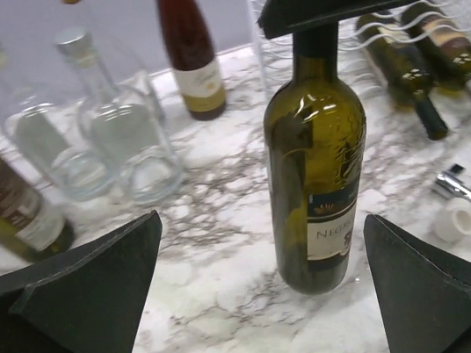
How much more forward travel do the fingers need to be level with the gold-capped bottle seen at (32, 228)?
13.0 centimetres
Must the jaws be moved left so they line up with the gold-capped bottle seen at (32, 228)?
yes
